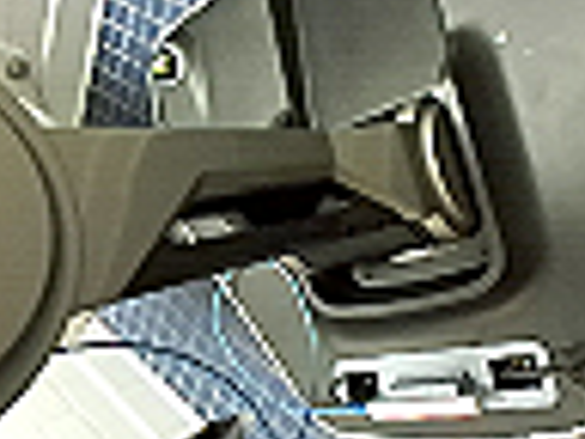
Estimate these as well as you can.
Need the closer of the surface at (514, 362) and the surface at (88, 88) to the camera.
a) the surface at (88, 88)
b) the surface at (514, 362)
b
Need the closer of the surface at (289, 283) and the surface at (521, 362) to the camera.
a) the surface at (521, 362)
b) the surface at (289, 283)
a
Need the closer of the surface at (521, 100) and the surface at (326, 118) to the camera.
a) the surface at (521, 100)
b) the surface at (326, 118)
a
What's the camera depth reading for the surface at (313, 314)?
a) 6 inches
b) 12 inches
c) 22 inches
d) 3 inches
c
